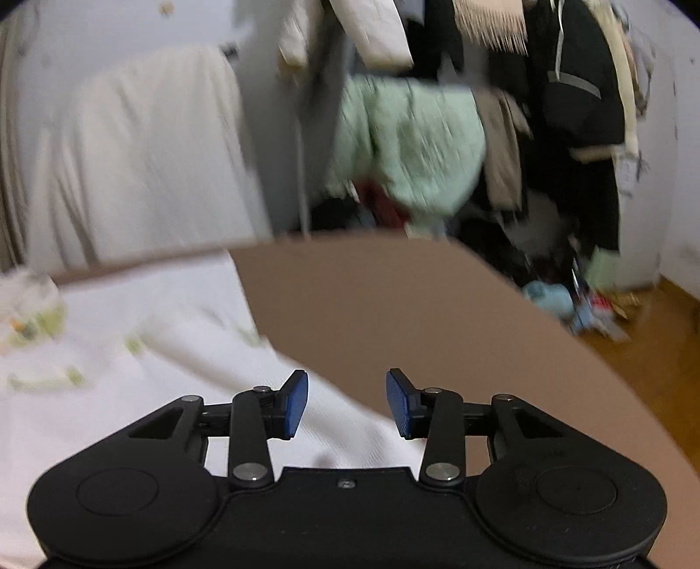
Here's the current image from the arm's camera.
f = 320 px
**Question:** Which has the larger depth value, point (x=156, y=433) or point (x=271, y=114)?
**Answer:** point (x=271, y=114)

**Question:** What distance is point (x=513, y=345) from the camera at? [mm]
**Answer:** 285

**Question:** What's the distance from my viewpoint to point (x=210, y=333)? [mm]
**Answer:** 296

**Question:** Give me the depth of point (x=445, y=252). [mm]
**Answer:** 454

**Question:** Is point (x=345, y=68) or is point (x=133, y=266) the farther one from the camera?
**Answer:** point (x=345, y=68)

